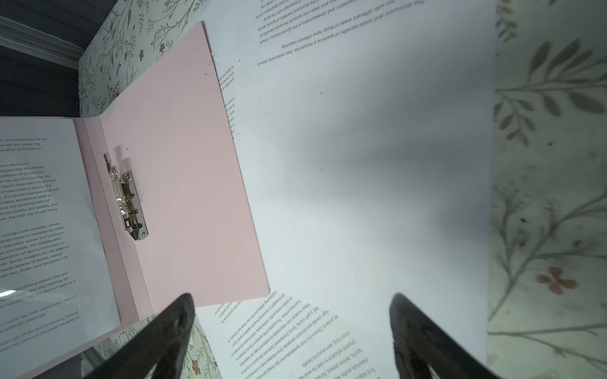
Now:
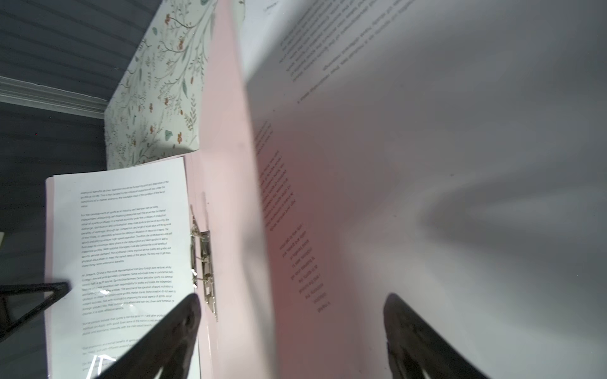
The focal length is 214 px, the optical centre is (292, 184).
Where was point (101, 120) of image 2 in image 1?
[73, 69]
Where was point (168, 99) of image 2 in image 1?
[164, 45]
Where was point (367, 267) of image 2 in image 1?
[397, 222]
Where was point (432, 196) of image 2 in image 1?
[481, 147]
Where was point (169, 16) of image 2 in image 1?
out of view
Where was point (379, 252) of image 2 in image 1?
[412, 207]
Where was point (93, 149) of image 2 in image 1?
[61, 102]
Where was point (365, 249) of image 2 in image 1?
[396, 204]
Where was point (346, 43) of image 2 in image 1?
out of view
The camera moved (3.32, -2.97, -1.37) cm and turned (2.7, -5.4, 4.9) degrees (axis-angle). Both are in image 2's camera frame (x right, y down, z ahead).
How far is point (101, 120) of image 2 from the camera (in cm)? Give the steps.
Same point in image 1: (73, 69)
Lens distortion: small, but non-square pixels can throw off triangulation
Depth ≈ 71.0 cm
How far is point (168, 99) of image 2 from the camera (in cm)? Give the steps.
Same point in image 1: (164, 45)
Lens distortion: small, but non-square pixels can throw off triangulation
Depth ≈ 35.9 cm
